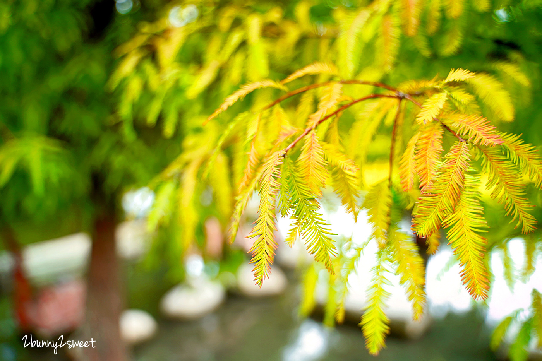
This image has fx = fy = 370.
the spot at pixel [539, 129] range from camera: 0.780 m
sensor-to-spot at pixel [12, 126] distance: 1.130 m
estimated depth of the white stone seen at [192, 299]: 2.615 m
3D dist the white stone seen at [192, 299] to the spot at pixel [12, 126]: 1.813 m
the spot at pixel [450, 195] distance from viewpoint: 0.604 m
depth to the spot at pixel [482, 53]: 0.824 m
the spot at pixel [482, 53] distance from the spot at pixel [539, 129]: 0.205 m
